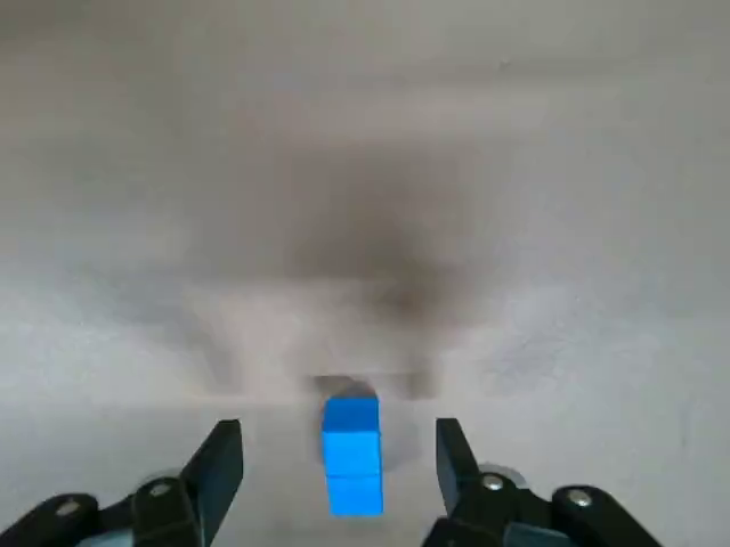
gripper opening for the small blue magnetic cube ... 2 cm
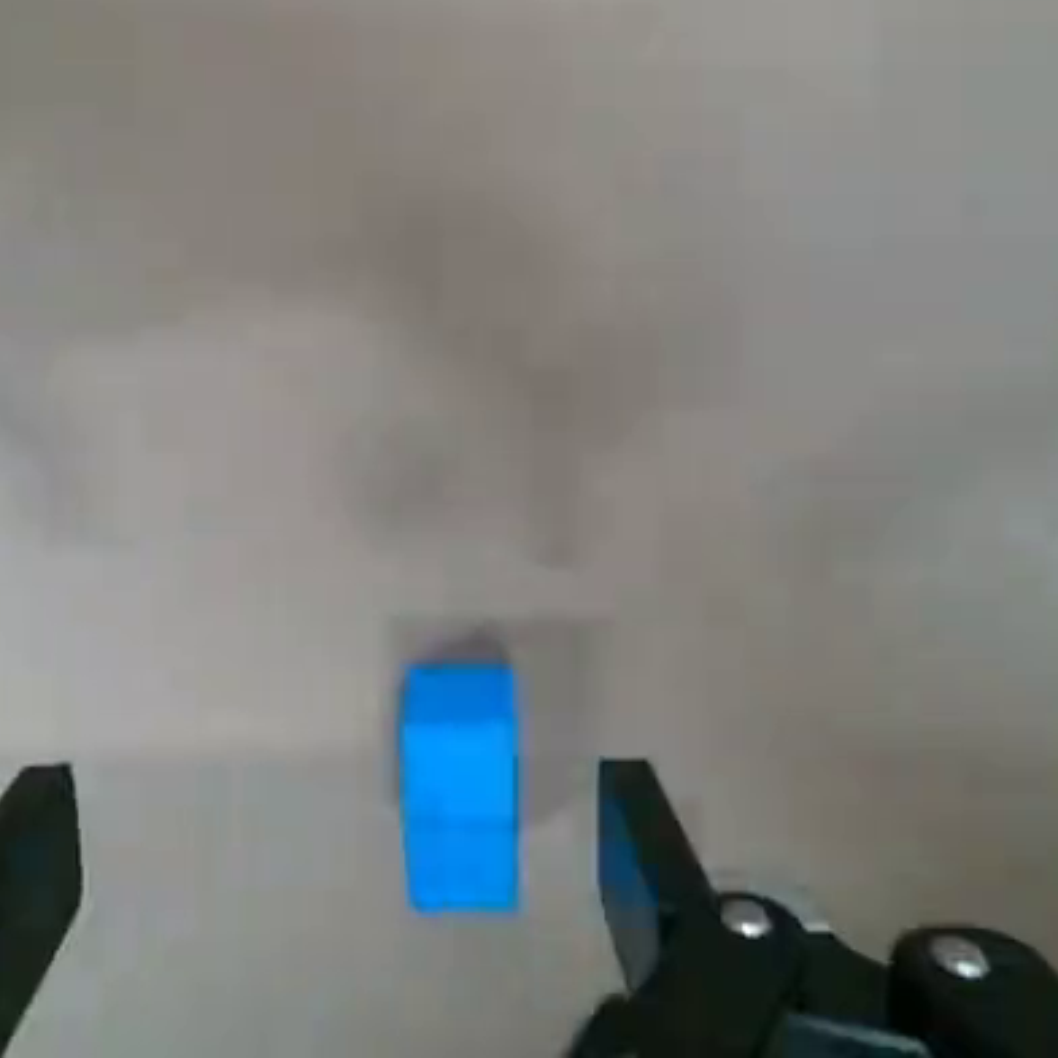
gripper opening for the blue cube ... 2 cm
